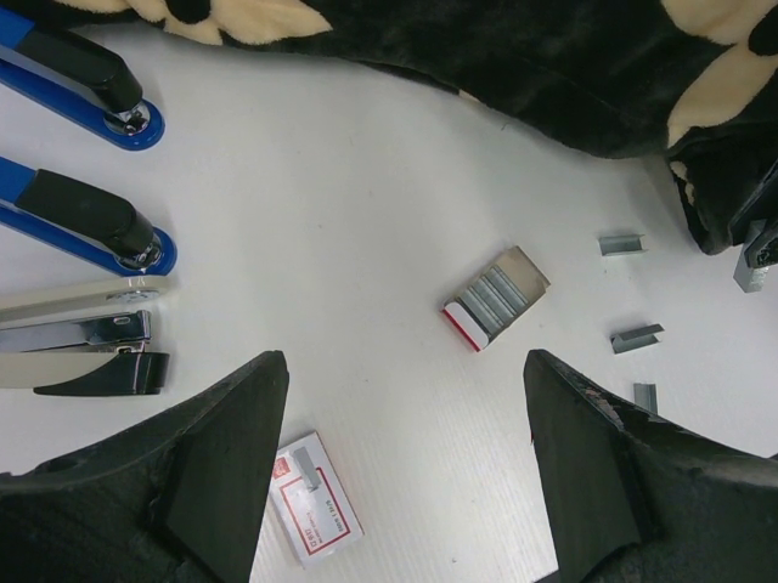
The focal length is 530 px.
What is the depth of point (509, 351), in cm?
36.8
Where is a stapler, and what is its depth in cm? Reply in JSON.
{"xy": [48, 205], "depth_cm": 27.8}
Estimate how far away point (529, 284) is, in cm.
37.7
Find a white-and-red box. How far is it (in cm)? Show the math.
Location: (308, 497)
Edges: (284, 447), (334, 551)
Size in pixels = sqrt((334 - 284)**2 + (551 - 447)**2) = 115 px
Real size ~ 6.7 cm
Depth = focal length * real size / size in pixels = 530 * 6.7 / 115 = 30.9 cm
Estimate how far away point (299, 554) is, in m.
0.302
